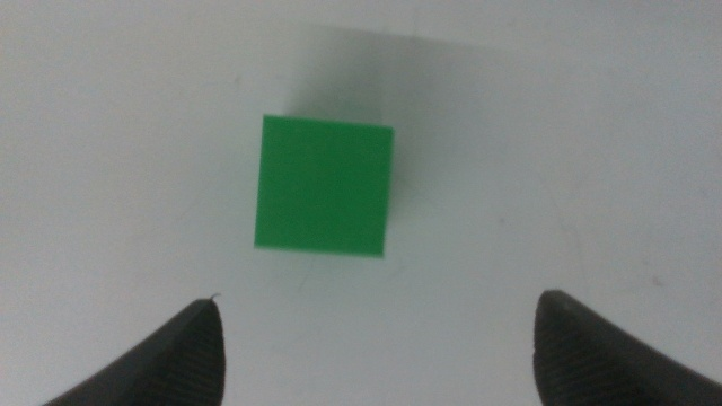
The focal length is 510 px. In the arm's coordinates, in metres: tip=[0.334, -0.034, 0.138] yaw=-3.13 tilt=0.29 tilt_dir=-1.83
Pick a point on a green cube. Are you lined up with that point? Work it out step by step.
Green cube: pixel (323, 185)
Spot straight below the gripper: (359, 261)
Gap right in the picture ≈ -0.013 m
Gap up in the picture ≈ 0.029 m
Picture right, in the arm's axes = (cos(yaw), sin(yaw)) = (cos(-3.13), sin(-3.13)) = (-1.000, -0.012)
Picture up, in the arm's axes = (-sin(yaw), cos(yaw)) = (0.012, -1.000)
Move = gap right * picture right + gap up * picture up = -0.013 * (-1.000, -0.012) + 0.029 * (0.012, -1.000) = (0.013, -0.029) m
New position = tip + move = (0.334, -0.034) + (0.013, -0.029) = (0.347, -0.063) m
Length of the move = sqrt(0.013^2 + (-0.029)^2) = 0.032 m
Lined up (within 0.02 m)? 0.032 >= 0.02, so no
